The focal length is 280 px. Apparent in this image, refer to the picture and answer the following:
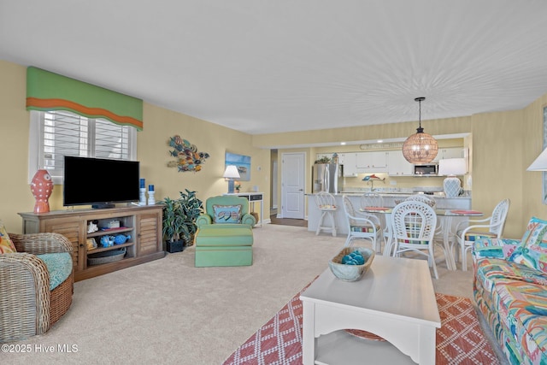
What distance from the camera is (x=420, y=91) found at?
3793 mm

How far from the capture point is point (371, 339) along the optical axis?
1815 millimetres

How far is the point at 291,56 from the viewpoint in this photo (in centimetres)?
280

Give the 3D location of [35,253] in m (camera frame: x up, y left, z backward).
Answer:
(-0.64, 2.14, -2.52)

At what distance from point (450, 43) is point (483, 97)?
2.11 m

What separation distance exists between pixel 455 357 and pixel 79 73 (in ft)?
14.4

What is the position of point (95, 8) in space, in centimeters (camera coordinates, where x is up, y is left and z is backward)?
(126, 128, -202)

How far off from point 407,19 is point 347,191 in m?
6.42

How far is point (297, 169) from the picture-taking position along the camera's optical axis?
859 centimetres

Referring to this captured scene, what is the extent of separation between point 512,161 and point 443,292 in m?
3.37

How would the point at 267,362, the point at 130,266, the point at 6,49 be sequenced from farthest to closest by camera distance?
1. the point at 130,266
2. the point at 6,49
3. the point at 267,362

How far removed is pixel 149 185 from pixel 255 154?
368cm

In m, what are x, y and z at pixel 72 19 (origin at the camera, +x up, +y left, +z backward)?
(1.26, 1.55, -2.16)

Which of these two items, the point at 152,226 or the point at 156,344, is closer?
the point at 156,344

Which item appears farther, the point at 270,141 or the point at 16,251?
the point at 270,141

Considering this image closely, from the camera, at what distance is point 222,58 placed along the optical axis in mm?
2861

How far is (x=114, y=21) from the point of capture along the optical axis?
86.0 inches

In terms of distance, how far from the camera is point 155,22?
2.21 meters

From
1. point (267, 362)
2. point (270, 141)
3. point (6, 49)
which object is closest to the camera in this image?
point (267, 362)

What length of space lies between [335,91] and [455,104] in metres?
2.08

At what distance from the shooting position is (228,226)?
3.98m

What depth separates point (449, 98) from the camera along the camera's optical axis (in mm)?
4078
